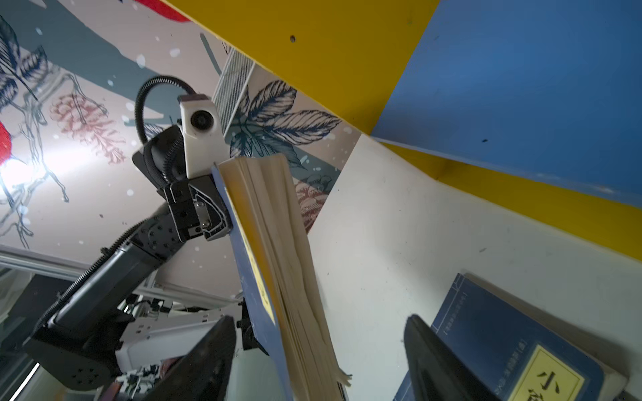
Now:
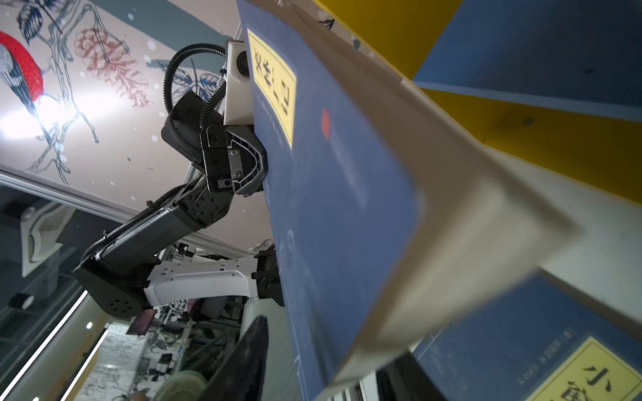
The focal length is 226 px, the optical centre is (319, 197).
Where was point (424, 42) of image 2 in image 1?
[376, 106]
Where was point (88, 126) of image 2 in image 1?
[58, 185]
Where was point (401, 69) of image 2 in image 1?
[360, 127]
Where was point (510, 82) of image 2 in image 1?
[438, 143]
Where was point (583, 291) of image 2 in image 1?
[528, 304]
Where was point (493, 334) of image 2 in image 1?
[466, 354]
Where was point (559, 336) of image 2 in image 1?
[516, 348]
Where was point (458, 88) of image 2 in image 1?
[404, 144]
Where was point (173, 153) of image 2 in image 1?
[150, 205]
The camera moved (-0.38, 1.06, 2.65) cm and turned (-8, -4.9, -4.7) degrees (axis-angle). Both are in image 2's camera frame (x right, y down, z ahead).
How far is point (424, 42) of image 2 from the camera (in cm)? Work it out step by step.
Same point in image 1: (376, 106)
Lens distortion: small, but non-square pixels can throw off triangulation
Depth by eye ≈ 22.6 cm
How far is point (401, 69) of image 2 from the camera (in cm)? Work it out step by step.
Same point in image 1: (360, 127)
Lens distortion: small, but non-square pixels can throw off triangulation
Depth by eye ≈ 23.3 cm
